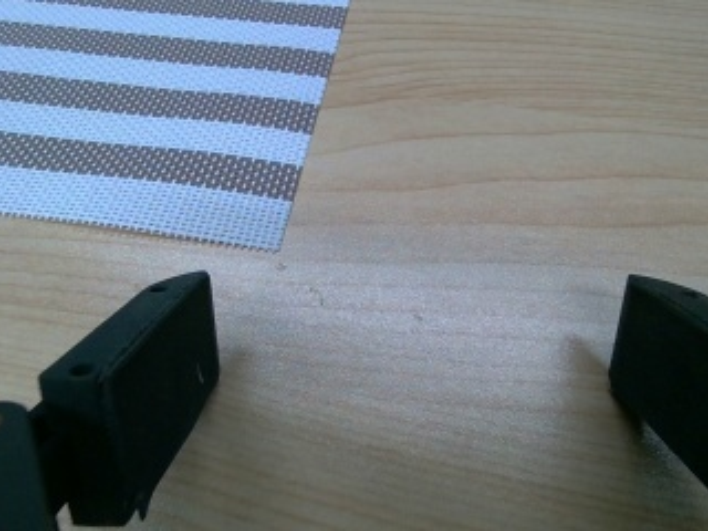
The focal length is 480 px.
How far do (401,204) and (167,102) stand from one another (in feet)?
0.25

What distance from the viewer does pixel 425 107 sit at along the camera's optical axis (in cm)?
13.6

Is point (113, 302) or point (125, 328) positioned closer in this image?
point (125, 328)

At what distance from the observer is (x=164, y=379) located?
7.1cm

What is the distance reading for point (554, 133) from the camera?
0.13 metres

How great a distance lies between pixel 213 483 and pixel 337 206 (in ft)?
0.22

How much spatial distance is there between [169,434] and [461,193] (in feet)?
0.28

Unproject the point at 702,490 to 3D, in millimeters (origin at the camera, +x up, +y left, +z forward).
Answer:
(-42, -66, 88)

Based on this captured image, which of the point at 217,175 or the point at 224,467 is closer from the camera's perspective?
the point at 224,467

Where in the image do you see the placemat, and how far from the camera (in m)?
(111, 122), 0.137 m

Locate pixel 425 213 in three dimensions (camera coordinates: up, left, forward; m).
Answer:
(0.013, -0.018, 0.119)

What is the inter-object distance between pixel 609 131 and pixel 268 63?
10.1 centimetres

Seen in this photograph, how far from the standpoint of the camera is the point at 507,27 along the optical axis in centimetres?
15.2

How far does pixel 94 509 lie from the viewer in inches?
2.46

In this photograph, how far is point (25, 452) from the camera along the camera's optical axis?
0.05 m

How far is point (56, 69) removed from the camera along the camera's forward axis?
0.487 feet

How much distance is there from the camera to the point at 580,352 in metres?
0.10

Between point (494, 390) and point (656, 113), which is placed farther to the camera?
point (656, 113)
